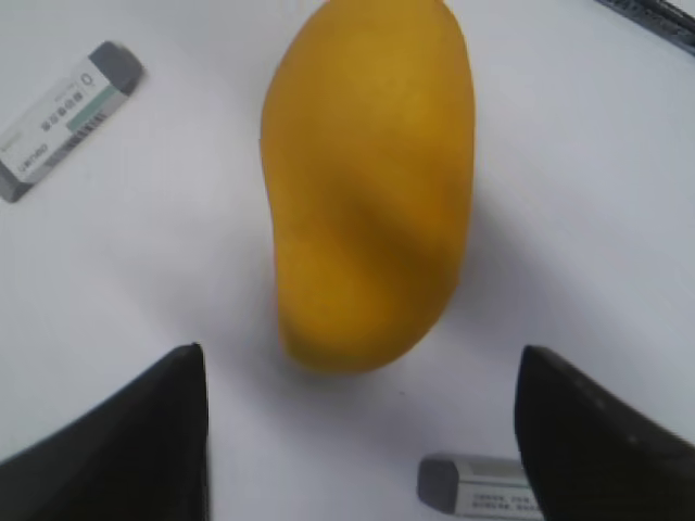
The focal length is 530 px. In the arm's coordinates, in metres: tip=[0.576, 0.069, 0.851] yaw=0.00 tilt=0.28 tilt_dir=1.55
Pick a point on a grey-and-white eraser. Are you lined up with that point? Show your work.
Grey-and-white eraser: pixel (102, 81)
Spot straight below the gripper: (355, 343)
Gap right in the image ≈ -0.082 m
Gap up in the image ≈ 0.078 m
Image right, in the arm's axes = (cos(yaw), sin(yaw)) = (cos(0.00), sin(0.00)) = (1.000, 0.000)
Image up, in the arm's axes = (-sin(yaw), cos(yaw)) = (0.000, 1.000)
Move = gap right * image right + gap up * image up = -0.082 * (1.000, 0.000) + 0.078 * (0.000, 1.000) = (-0.082, 0.078) m
Target = tip + move = (0.576, 0.069) + (-0.082, 0.078) = (0.494, 0.147) m
Length of the move = sqrt((-0.082)^2 + 0.078^2) = 0.113 m
Lined up (within 0.02 m)? 0.113 >= 0.02, so no
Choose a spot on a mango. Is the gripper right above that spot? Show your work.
Mango: pixel (367, 125)
Spot straight below the gripper: (355, 343)
Gap right in the image ≈ 0.003 m
Gap up in the image ≈ 0.060 m
Image right, in the arm's axes = (cos(yaw), sin(yaw)) = (cos(0.00), sin(0.00)) = (1.000, 0.000)
Image up, in the arm's axes = (-sin(yaw), cos(yaw)) = (0.000, 1.000)
Move = gap right * image right + gap up * image up = 0.003 * (1.000, 0.000) + 0.060 * (0.000, 1.000) = (0.003, 0.060) m
Target = tip + move = (0.576, 0.069) + (0.003, 0.060) = (0.579, 0.129) m
Length of the move = sqrt(0.003^2 + 0.060^2) = 0.060 m
Lined up (within 0.02 m)? 0.060 >= 0.02, so no
